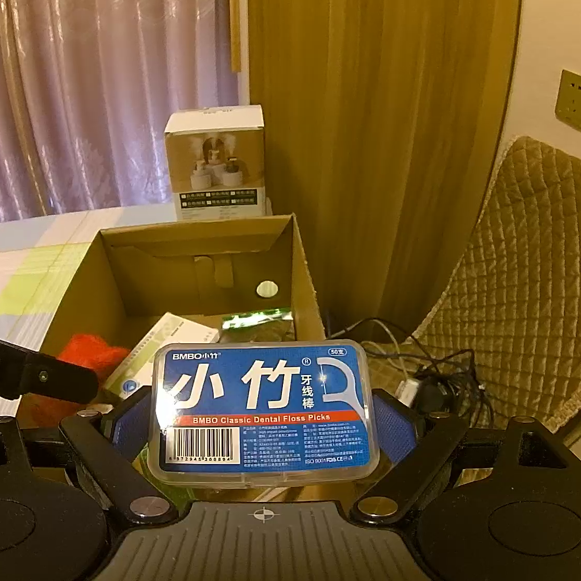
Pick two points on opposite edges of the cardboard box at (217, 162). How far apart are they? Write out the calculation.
Actual span ≈ 12.6 cm
Endpoints: (168, 166), (263, 160)
Span in the image = sqrt((263 - 168)^2 + (166 - 160)^2) = 95 px
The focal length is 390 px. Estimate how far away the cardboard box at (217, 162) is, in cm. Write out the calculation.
Depth = focal length * actual span / span in the image = 390 * 12.6 / 95 = 51.7 cm
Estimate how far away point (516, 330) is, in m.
0.548
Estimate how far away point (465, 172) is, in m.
0.679
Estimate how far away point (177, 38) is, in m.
1.122
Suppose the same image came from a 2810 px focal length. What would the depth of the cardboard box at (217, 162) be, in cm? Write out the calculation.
Depth = focal length * actual span / span in the image = 2810 * 12.6 / 95 = 372.7 cm
